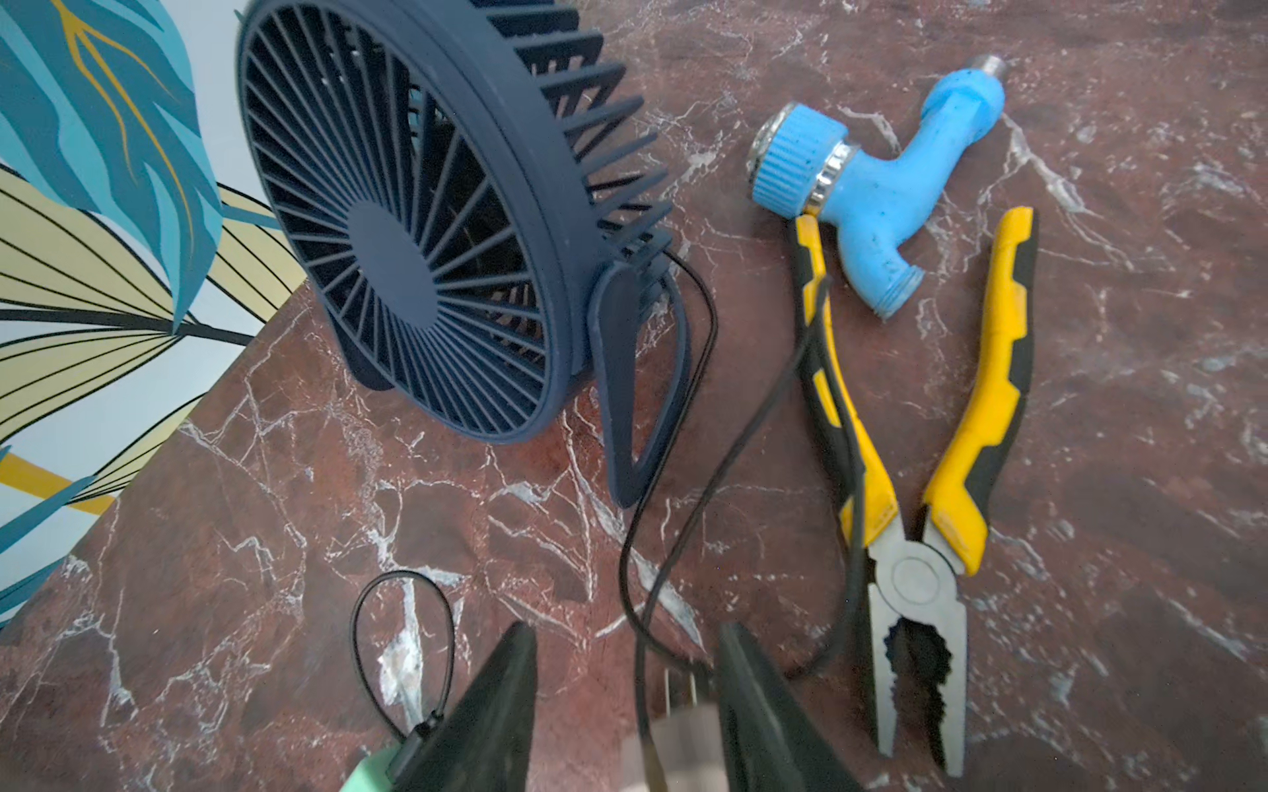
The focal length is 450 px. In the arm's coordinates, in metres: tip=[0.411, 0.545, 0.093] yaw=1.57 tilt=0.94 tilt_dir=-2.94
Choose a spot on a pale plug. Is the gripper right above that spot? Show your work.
Pale plug: at (676, 741)
Going straight down, the gripper lands at: (679, 636)
Error right in the image ≈ -0.002 m
Error up in the image ≈ -0.029 m
Image right, in the arm's axes = (cos(yaw), sin(yaw)) = (cos(1.57), sin(1.57)) = (0.001, 1.000)
Image up, in the arm's axes = (-sin(yaw), cos(yaw)) = (-1.000, 0.001)
Move = error right × image right + error up × image up = -0.002 × (0.001, 1.000) + (-0.029) × (-1.000, 0.001) = (0.029, -0.002) m
New position = tip + move = (0.411, 0.545) + (0.029, -0.002) = (0.440, 0.543) m
Length of the move = √(0.029² + (-0.002)²) = 0.029 m
Lined up (within 0.02 m)? 0.029 ≥ 0.02, so no
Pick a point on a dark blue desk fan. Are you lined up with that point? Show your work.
Dark blue desk fan: at (412, 260)
Going straight down, the gripper lands at: (679, 636)
Error right in the image ≈ -0.057 m
Error up in the image ≈ 0.090 m
Image right, in the arm's axes = (cos(yaw), sin(yaw)) = (cos(1.57), sin(1.57)) = (0.001, 1.000)
Image up, in the arm's axes = (-sin(yaw), cos(yaw)) = (-1.000, 0.001)
Move = error right × image right + error up × image up = -0.057 × (0.001, 1.000) + 0.090 × (-1.000, 0.001) = (-0.090, -0.057) m
New position = tip + move = (0.411, 0.545) + (-0.090, -0.057) = (0.321, 0.488) m
Length of the move = √((-0.090)² + (-0.057)²) = 0.107 m
Lined up (within 0.02 m)? 0.107 ≥ 0.02, so no
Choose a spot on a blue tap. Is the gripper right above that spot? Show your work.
Blue tap: at (870, 179)
Going straight down, the gripper lands at: (679, 636)
Error right in the image ≈ 0.086 m
Error up in the image ≈ 0.146 m
Image right, in the arm's axes = (cos(yaw), sin(yaw)) = (cos(1.57), sin(1.57)) = (0.001, 1.000)
Image up, in the arm's axes = (-sin(yaw), cos(yaw)) = (-1.000, 0.001)
Move = error right × image right + error up × image up = 0.086 × (0.001, 1.000) + 0.146 × (-1.000, 0.001) = (-0.146, 0.086) m
New position = tip + move = (0.411, 0.545) + (-0.146, 0.086) = (0.265, 0.631) m
Length of the move = √((-0.146)² + 0.086²) = 0.169 m
Lined up (within 0.02 m)? 0.169 ≥ 0.02, so no
